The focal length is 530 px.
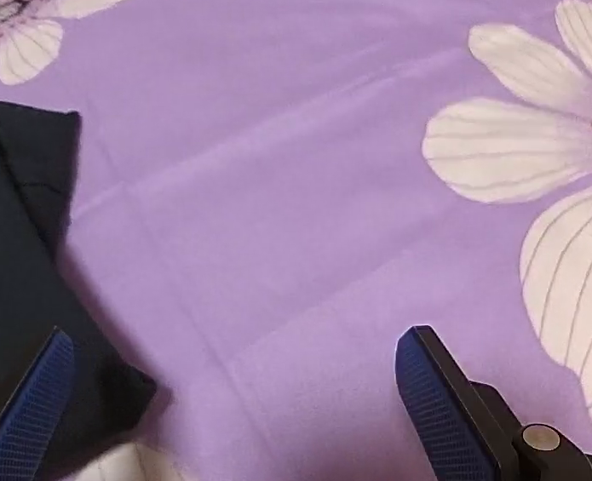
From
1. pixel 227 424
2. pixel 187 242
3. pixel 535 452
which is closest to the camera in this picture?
pixel 535 452

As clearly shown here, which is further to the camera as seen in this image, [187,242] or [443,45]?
[443,45]

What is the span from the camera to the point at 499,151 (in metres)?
0.21

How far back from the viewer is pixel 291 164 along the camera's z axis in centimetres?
21.3

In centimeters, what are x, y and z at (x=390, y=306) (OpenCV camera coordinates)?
(3.1, 2.2, 17.0)

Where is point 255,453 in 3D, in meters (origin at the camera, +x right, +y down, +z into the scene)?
(-0.011, 0.063, 0.146)

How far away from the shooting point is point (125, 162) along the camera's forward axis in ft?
0.73

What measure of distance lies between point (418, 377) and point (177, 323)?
0.09 metres

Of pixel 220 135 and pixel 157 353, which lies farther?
pixel 220 135

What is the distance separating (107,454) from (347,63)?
0.20 meters

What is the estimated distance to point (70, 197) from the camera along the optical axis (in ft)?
0.70

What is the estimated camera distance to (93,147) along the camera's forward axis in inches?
9.16

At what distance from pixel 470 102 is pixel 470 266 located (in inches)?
3.50

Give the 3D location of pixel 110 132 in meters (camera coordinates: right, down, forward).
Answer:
(-0.089, -0.051, 0.238)

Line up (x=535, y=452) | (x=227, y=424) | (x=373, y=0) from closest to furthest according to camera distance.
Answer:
(x=535, y=452), (x=227, y=424), (x=373, y=0)

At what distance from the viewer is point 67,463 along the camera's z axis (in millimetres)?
144

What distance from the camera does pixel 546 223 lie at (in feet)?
0.60

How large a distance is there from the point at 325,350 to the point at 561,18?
242 millimetres

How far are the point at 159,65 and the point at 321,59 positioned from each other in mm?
89

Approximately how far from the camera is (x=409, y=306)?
17.0cm

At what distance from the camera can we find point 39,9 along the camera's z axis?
340mm

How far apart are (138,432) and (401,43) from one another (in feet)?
0.72

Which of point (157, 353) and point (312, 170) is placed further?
point (312, 170)
